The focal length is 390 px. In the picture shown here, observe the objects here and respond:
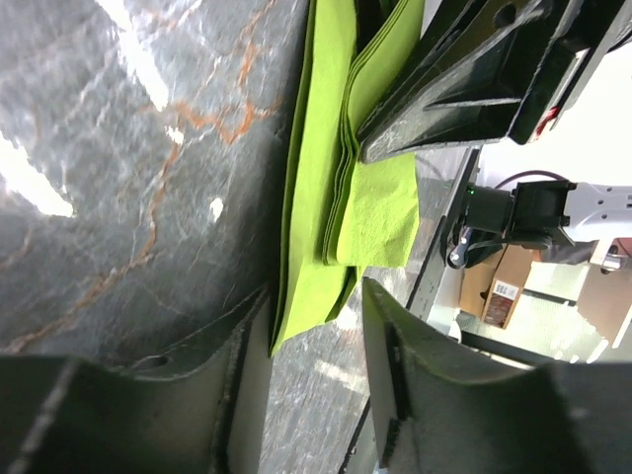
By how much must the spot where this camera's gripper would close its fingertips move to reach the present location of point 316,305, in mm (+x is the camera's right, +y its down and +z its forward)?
(-1, 13, 32)

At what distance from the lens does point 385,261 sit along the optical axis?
0.219 meters

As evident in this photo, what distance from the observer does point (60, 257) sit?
7.7 cm

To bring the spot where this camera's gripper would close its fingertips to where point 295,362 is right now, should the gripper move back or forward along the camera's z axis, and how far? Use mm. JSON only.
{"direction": "forward", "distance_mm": 41}

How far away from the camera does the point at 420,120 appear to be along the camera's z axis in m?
0.181

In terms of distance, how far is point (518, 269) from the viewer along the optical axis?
0.818 metres

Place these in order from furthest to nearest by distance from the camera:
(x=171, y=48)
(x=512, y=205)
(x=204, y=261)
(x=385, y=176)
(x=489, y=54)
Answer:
1. (x=512, y=205)
2. (x=385, y=176)
3. (x=489, y=54)
4. (x=204, y=261)
5. (x=171, y=48)

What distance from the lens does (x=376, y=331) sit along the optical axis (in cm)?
10.1

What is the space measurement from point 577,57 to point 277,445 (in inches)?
8.87

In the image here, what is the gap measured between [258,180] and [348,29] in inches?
2.92

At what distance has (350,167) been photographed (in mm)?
174

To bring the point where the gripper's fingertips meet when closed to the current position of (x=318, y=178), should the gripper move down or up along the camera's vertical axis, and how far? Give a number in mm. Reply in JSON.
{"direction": "up", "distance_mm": 43}

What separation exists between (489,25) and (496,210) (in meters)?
0.417

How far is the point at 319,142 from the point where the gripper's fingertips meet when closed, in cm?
5.7

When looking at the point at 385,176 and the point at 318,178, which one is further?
the point at 385,176

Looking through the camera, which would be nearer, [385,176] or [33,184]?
[33,184]

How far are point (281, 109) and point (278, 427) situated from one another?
0.150 metres

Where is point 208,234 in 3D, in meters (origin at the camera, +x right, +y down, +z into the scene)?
(-0.033, -0.001, 0.115)

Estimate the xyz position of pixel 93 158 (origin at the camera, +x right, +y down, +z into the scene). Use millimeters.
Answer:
(-47, -16, 79)

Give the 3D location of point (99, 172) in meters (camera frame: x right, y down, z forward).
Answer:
(-0.047, -0.014, 0.081)

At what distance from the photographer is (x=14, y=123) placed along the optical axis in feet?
0.215

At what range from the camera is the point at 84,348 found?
87 millimetres

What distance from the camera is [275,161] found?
0.136 metres

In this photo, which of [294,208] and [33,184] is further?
[294,208]

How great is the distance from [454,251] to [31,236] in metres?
0.506

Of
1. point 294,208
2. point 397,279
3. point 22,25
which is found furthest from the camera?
point 397,279

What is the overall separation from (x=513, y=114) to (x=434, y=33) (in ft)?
0.189
